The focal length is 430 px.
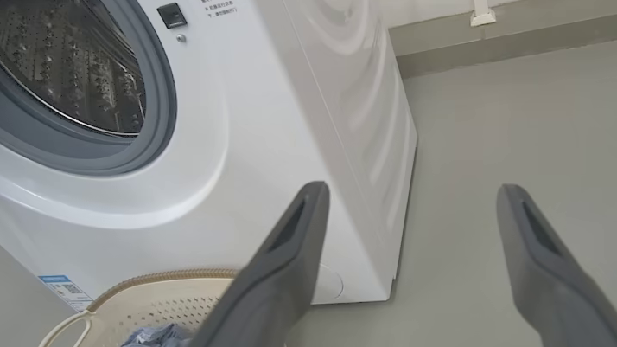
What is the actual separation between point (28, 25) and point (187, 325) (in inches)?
18.08

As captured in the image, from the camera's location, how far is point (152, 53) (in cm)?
45.0

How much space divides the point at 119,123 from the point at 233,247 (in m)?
0.220

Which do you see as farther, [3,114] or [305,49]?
[3,114]

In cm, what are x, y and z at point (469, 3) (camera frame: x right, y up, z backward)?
(44.2, 47.0, -109.3)

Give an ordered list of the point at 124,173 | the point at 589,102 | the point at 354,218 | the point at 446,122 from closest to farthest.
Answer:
1. the point at 354,218
2. the point at 124,173
3. the point at 589,102
4. the point at 446,122

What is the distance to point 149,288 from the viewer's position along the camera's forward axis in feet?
2.193

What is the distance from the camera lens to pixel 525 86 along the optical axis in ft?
2.912

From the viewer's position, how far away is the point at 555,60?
0.926 metres

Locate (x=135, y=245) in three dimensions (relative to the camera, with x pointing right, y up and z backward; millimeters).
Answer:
(-229, -94, -651)

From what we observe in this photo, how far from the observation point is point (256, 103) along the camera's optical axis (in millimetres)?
434

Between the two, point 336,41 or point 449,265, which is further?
point 449,265

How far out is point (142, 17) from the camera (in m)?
0.429

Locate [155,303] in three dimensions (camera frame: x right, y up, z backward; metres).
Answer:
(-0.208, -0.180, -0.679)

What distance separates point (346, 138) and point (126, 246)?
1.137ft

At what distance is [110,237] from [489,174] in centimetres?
59.2

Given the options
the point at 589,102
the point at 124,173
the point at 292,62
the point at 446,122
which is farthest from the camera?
the point at 446,122

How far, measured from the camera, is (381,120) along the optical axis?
0.655 meters

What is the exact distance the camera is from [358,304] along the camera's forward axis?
2.099ft

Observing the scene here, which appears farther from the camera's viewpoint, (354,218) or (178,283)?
(178,283)

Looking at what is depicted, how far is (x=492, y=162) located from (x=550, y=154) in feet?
0.335

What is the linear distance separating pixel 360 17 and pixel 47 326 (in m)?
0.784

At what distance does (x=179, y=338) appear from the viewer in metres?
0.635
